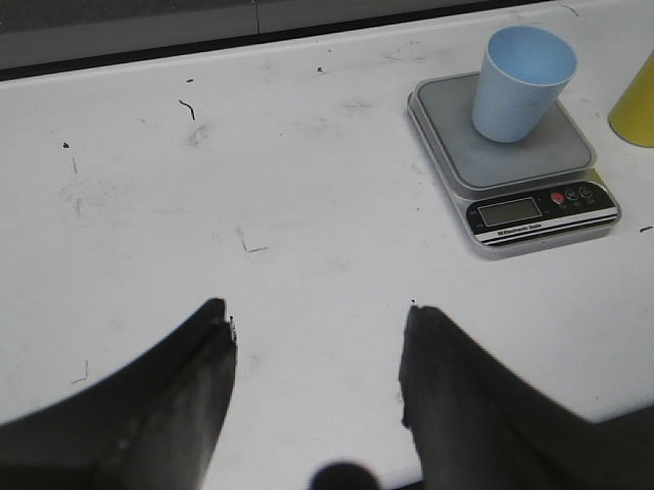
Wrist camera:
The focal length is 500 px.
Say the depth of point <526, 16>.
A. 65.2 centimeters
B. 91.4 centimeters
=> A. 65.2 centimeters
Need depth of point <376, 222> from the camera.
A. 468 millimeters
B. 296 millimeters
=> A. 468 millimeters
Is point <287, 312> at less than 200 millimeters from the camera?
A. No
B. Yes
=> A. No
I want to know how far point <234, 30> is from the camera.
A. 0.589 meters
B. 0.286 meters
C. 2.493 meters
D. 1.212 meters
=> A. 0.589 meters
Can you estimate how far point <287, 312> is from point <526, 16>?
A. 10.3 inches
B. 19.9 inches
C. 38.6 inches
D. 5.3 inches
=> B. 19.9 inches
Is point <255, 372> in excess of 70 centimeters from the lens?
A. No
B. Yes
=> A. No
